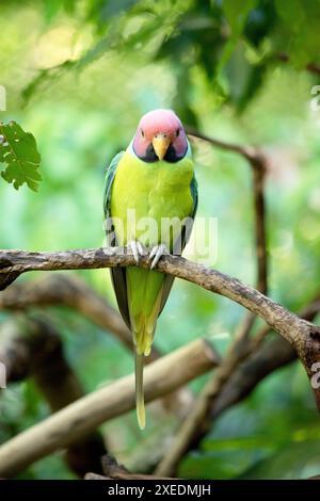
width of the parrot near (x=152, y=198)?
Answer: 0.073 metres
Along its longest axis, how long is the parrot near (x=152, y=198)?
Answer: Estimated 0.275 metres.
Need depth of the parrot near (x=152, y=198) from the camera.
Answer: The parrot near (x=152, y=198) sits about 1.058 metres away.
